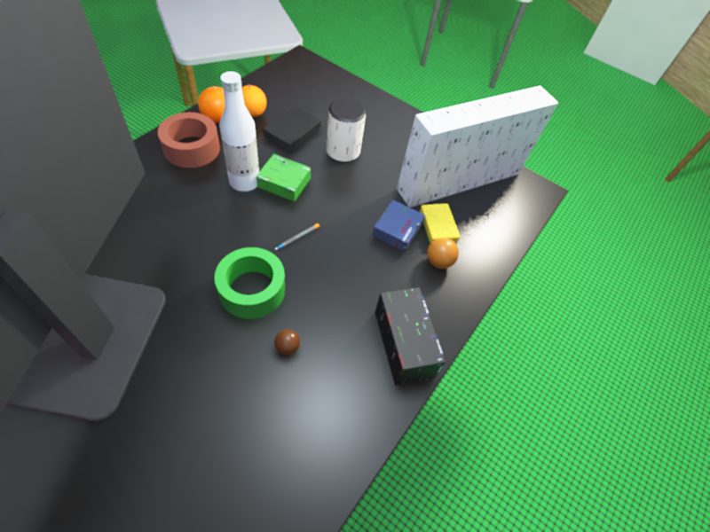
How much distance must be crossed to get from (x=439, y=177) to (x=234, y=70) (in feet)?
5.650

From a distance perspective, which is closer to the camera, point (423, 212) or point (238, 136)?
point (238, 136)

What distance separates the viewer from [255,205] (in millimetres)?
884

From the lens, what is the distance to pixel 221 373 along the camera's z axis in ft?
2.269

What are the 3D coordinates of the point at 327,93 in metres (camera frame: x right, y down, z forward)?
(-0.066, -0.420, 1.105)

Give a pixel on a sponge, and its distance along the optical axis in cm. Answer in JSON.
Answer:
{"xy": [439, 222], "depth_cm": 87.6}

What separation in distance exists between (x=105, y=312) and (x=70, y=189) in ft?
0.726

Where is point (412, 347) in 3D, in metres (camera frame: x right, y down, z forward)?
(0.085, 0.121, 0.675)

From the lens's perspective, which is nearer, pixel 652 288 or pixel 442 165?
pixel 442 165

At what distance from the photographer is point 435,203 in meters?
0.937

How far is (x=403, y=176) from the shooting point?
2.967 feet

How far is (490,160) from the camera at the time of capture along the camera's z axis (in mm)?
917

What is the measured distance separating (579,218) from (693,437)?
2.905 feet

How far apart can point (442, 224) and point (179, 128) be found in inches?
22.62

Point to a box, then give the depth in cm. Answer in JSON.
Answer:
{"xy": [408, 336], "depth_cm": 68.5}

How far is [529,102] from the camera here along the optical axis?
0.851 meters

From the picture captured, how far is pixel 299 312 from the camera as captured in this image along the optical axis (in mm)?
764

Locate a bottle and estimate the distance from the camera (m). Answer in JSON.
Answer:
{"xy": [238, 136], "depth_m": 0.789}

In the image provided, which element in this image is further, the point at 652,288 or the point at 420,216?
the point at 652,288

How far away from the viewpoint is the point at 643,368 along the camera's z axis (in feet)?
5.031
